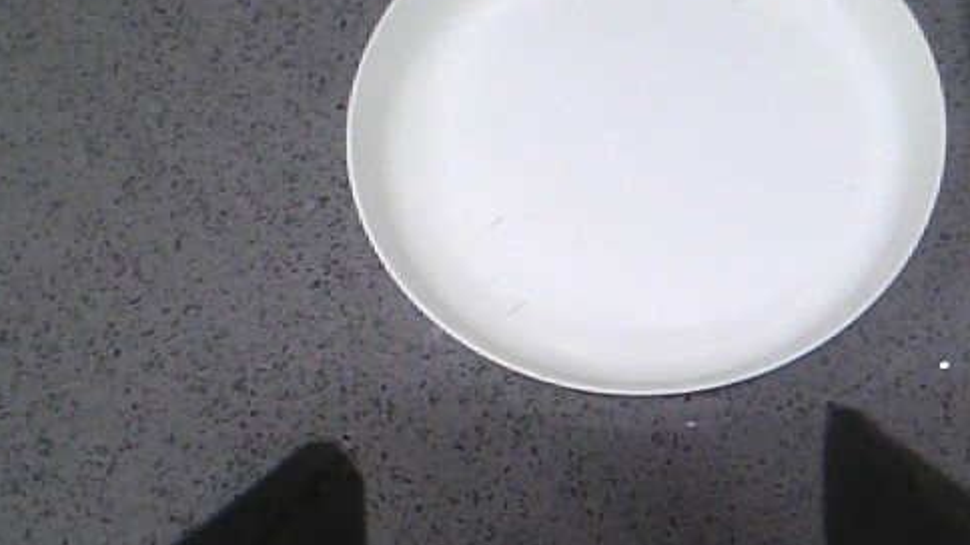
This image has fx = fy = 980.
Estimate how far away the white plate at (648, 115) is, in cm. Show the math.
Physical size ≈ 18.4 cm
Edges: (349, 137), (942, 137)
Size in the image = 942 - 349 = 593 px
Depth = focal length · physical size / size in the image = 980 · 18.4 / 593 = 30.4 cm
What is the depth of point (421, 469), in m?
0.287
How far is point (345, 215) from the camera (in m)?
0.325
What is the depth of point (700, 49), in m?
0.338
